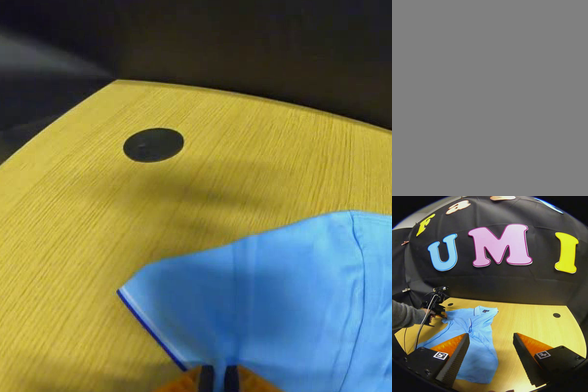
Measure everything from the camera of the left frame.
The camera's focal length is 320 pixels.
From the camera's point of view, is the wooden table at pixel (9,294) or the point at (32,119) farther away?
the point at (32,119)
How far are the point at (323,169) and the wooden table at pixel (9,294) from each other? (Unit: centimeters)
about 25.0 centimeters
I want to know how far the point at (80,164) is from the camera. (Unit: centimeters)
about 24.8 centimeters
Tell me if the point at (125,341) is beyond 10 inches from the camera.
no
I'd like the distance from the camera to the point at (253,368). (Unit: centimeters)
about 13.0 centimeters
